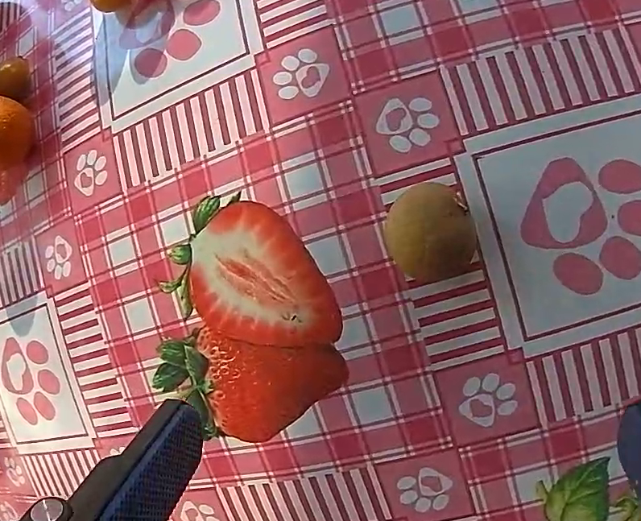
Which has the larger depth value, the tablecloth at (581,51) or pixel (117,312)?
The more distant is pixel (117,312).
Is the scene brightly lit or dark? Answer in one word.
Bright
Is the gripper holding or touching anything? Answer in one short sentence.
The dark gripper finger is right by the leafy end of the strawberry cutout, but it doesn't appear to be holding anything.
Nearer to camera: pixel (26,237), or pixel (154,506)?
Going with pixel (154,506).
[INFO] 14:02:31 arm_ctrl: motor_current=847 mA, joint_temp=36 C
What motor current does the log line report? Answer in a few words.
847 mA
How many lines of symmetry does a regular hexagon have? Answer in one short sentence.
A regular hexagon has six lines of symmetry.
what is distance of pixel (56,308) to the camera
About 0.202m from the camera.
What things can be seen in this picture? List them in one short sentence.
There is a flat strawberry shape showing a whole and a halved berry, a round brownish-yellow fruit-like object, some orange round items, part of a green leafy object, a dark blue object at the edge, and a red and white paw-print tablecloth.
